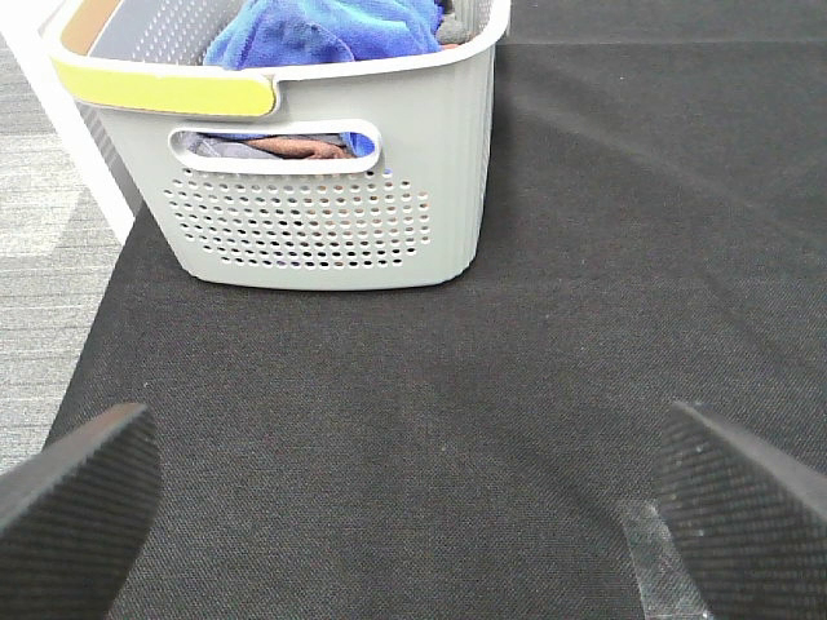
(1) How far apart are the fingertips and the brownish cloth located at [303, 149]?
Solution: 40.3 cm
